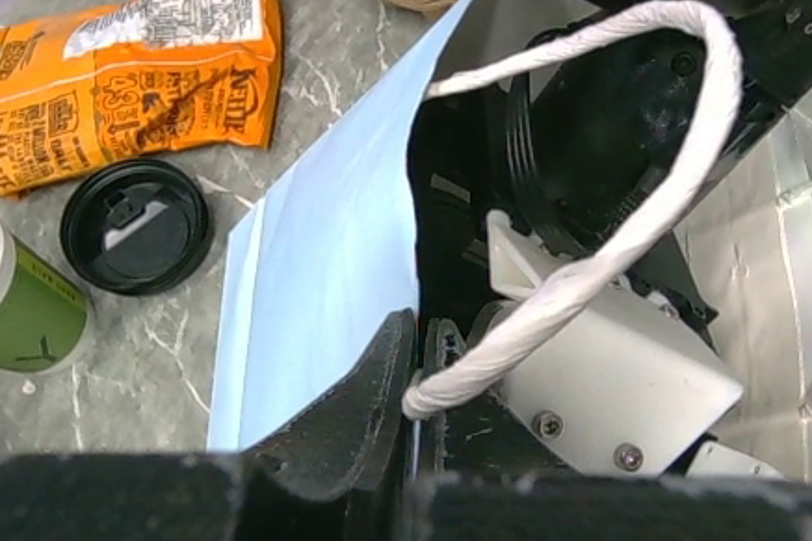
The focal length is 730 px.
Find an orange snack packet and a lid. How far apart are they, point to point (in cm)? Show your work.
Orange snack packet: at (64, 95), depth ≈ 51.8 cm
Lid: at (138, 216), depth ≈ 48.7 cm
Difference across the image ≈ 11.1 cm
Depth difference = 51.8 − 48.7 = 3.1 cm
Straight-line distance = √(difference across the image² + depth difference²) = √(11.1² + 3.1²) = 11.5 cm
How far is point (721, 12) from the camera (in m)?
0.144
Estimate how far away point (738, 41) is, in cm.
16.8
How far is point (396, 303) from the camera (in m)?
0.149
